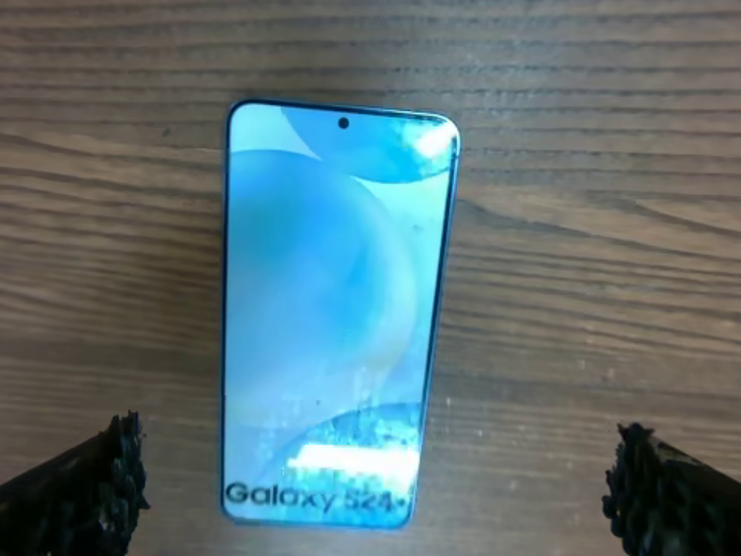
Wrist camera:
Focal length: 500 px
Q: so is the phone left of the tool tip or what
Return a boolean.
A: True
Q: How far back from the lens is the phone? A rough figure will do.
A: 17 cm.
